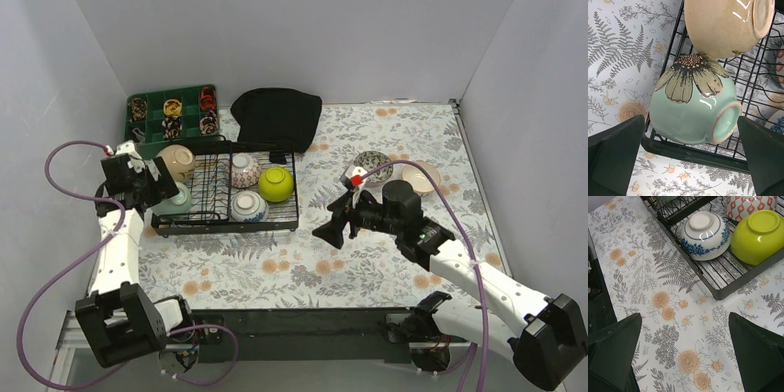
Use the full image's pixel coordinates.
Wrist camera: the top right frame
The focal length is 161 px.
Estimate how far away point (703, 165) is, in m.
0.300
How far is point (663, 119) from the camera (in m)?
0.169
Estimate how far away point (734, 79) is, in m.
0.298
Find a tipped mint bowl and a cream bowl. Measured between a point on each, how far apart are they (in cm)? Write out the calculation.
Tipped mint bowl: pixel (691, 108), depth: about 15.5 cm
Cream bowl: pixel (728, 24), depth: about 15.7 cm
Offset across the image: about 9.0 cm
Depth offset = 15.7 - 15.5 = 0.2 cm
Distance = sqrt(offset across the image^2 + depth offset^2) = sqrt(9.0^2 + 0.2^2) = 9.0 cm
